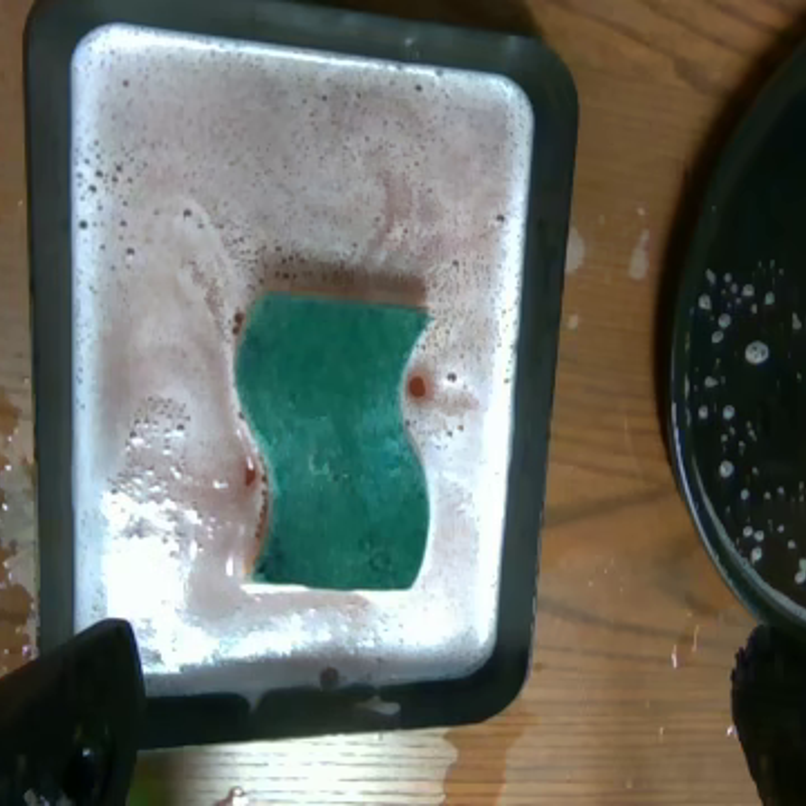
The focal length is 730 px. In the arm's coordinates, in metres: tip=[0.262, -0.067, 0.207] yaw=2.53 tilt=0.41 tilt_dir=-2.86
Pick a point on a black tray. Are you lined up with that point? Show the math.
Black tray: pixel (303, 713)
Going straight down, the gripper lands at: (309, 425)
Error right in the image ≈ -0.003 m
Error up in the image ≈ -0.122 m
Image right, in the arm's axes = (cos(yaw), sin(yaw)) = (cos(2.53), sin(2.53)) = (-0.819, 0.574)
Image up, in the arm's axes = (-sin(yaw), cos(yaw)) = (-0.574, -0.819)
Move = error right · image right + error up · image up = -0.003 · (-0.819, 0.574) + (-0.122) · (-0.574, -0.819) = (0.072, 0.098) m
Goal = tip + move = (0.262, -0.067) + (0.072, 0.098) = (0.334, 0.031) m
Distance to move = √(0.072² + 0.098²) = 0.122 m
Lined up (within 0.02 m)? 0.122 ≥ 0.02, so no
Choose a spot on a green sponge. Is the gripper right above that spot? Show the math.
Green sponge: pixel (323, 357)
Going straight down, the gripper lands at: (309, 425)
Error right in the image ≈ 0.006 m
Error up in the image ≈ 0.026 m
Image right, in the arm's axes = (cos(yaw), sin(yaw)) = (cos(2.53), sin(2.53)) = (-0.819, 0.574)
Image up, in the arm's axes = (-sin(yaw), cos(yaw)) = (-0.574, -0.819)
Move = error right · image right + error up · image up = 0.006 · (-0.819, 0.574) + 0.026 · (-0.574, -0.819) = (-0.020, -0.018) m
Goal = tip + move = (0.262, -0.067) + (-0.020, -0.018) = (0.242, -0.085) m
Distance to move = √((-0.020)² + (-0.018)²) = 0.027 m
Lined up (within 0.02 m)? 0.027 ≥ 0.02, so no
